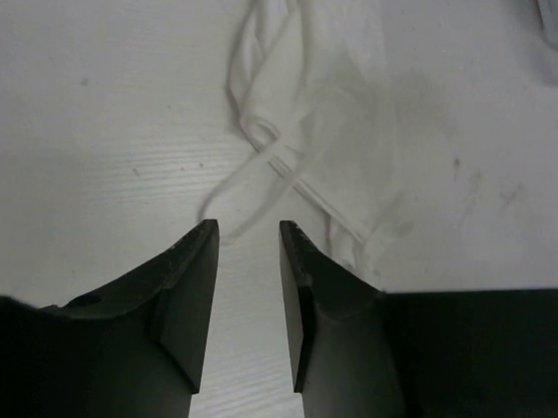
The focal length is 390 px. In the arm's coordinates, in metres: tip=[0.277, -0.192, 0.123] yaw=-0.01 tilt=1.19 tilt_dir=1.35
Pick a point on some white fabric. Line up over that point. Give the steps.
White fabric: pixel (309, 83)
Going straight down, the gripper lands at: (172, 252)
Error right in the image ≈ 0.105 m
Error up in the image ≈ 0.140 m
Image right, in the arm's axes = (cos(yaw), sin(yaw)) = (cos(-0.01), sin(-0.01)) = (1.000, -0.010)
Image up, in the arm's axes = (-sin(yaw), cos(yaw)) = (0.010, 1.000)
Move = error right · image right + error up · image up = 0.105 · (1.000, -0.010) + 0.140 · (0.010, 1.000) = (0.106, 0.139) m
Goal = tip + move = (0.277, -0.192) + (0.106, 0.139) = (0.383, -0.053) m
Length of the move = √(0.106² + 0.139²) = 0.175 m
Lined up before moving (within 0.02 m)? 0.175 ≥ 0.02, so no
